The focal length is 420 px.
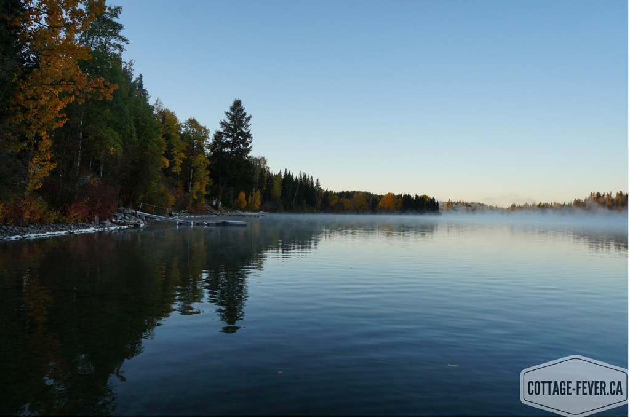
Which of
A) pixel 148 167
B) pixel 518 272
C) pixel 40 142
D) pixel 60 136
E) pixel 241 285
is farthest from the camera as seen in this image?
pixel 148 167

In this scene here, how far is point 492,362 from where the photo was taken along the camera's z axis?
19.5 feet

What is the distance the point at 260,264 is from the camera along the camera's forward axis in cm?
1570

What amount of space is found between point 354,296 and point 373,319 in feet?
7.12

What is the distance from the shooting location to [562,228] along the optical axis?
57750 millimetres

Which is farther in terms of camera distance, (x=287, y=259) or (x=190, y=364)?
(x=287, y=259)

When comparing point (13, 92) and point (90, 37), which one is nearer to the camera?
point (13, 92)

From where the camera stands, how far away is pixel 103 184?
33312 millimetres

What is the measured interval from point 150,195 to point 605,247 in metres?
42.9

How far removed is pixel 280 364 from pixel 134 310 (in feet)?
13.5

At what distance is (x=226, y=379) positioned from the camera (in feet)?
16.7

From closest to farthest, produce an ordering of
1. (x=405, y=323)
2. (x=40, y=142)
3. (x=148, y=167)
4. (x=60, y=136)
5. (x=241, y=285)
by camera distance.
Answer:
(x=405, y=323)
(x=241, y=285)
(x=40, y=142)
(x=60, y=136)
(x=148, y=167)

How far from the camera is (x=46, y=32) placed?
19359 millimetres

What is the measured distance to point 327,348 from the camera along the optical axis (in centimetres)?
642

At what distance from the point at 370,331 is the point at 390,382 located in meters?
2.21

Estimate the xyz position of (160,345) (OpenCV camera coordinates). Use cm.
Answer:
(-233, 207, 631)

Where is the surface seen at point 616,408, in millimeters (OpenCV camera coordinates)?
(3457, 2291, 4785)

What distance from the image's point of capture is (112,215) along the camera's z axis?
35.7 metres

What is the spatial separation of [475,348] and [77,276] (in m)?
10.4

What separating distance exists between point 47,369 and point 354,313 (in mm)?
5413

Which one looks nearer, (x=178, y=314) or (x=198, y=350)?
(x=198, y=350)

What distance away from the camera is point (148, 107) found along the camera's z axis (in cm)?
5375

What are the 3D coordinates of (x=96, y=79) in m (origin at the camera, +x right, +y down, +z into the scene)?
(-9.69, -5.76, 18.53)
